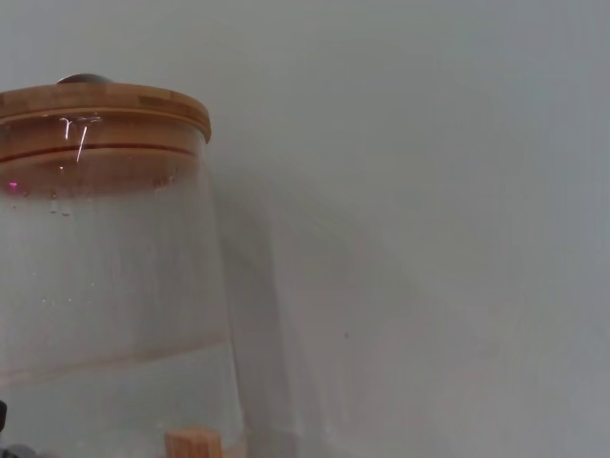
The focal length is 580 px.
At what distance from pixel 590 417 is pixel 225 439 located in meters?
0.232

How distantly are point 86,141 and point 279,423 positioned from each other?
0.837 ft

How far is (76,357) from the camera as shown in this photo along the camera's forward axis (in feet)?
0.947

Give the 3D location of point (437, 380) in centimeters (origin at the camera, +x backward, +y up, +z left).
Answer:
(-40.0, -10.2, -8.6)

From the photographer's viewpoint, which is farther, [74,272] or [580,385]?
[580,385]

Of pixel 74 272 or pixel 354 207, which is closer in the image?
pixel 74 272

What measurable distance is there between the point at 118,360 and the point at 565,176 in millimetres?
294

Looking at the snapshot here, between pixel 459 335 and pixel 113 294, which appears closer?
pixel 113 294

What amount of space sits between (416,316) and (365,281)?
4.3cm

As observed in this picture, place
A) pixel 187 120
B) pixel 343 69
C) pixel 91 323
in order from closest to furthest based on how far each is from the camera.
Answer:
1. pixel 91 323
2. pixel 187 120
3. pixel 343 69

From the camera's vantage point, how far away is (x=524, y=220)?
385mm

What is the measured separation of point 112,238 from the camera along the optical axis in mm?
297

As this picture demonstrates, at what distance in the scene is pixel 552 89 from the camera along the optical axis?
1.250 ft

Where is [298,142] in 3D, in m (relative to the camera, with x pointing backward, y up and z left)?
(-0.431, 0.067, 0.010)

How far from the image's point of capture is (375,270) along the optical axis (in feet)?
1.356

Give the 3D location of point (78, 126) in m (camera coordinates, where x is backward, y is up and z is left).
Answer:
(-0.281, 0.051, 0.112)

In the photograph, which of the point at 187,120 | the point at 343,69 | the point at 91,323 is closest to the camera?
the point at 91,323

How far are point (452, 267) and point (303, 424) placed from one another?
0.159 meters

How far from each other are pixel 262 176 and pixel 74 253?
176 mm

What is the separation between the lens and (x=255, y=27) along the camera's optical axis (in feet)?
1.454

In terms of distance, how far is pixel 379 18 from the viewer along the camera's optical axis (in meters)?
0.415

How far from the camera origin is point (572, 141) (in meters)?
0.377

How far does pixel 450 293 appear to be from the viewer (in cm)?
39.8
